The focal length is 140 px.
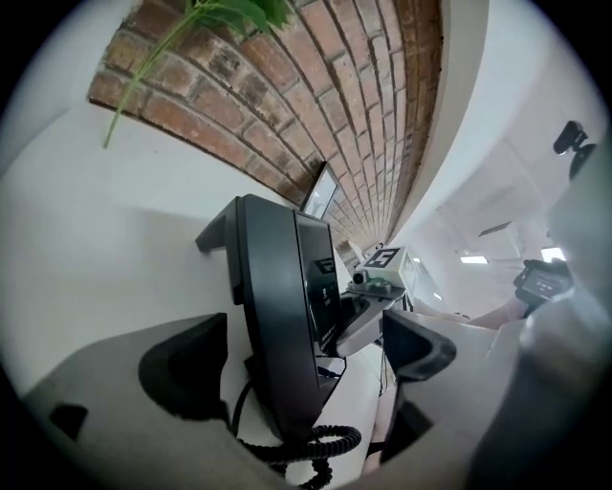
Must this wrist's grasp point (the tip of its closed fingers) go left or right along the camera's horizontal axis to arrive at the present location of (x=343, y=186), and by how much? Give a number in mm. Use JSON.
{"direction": "right", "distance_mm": 152}

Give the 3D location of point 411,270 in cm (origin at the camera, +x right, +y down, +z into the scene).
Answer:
(16.4, 4.4, 19.4)

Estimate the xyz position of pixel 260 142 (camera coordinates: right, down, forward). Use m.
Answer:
(-0.103, -0.224, 0.277)

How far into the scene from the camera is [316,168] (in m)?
0.430

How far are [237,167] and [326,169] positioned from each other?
26.2cm

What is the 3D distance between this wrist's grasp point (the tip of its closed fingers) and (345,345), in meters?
0.053

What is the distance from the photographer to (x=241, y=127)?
229mm

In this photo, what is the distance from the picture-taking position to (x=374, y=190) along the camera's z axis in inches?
29.80

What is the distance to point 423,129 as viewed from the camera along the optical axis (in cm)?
43.1

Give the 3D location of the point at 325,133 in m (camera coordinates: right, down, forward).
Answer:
(0.051, -0.289, 0.328)

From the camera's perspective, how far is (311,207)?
452mm

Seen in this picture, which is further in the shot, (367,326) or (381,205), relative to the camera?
(381,205)

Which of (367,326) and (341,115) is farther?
(341,115)

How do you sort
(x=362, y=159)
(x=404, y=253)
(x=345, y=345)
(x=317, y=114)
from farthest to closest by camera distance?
(x=362, y=159) > (x=317, y=114) > (x=404, y=253) > (x=345, y=345)

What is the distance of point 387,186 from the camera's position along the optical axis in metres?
0.781

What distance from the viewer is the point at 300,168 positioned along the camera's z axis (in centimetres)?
40.3

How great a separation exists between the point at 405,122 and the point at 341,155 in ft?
0.978

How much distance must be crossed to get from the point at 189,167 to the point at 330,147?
0.360 m

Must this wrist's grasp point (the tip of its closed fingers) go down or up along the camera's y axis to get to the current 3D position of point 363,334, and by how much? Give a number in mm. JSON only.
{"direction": "down", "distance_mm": 39}

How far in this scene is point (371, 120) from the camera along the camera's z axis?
0.333 m

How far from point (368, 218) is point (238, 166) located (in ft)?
3.626

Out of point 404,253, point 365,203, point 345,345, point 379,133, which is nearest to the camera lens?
point 345,345

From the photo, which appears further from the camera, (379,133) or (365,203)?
(365,203)

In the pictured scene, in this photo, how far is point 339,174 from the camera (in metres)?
0.506

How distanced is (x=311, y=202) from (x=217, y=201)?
0.281m

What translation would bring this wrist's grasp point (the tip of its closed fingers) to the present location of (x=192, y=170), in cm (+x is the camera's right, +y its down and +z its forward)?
(-20.1, -17.5, 8.3)

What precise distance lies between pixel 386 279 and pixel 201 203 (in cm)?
29.8
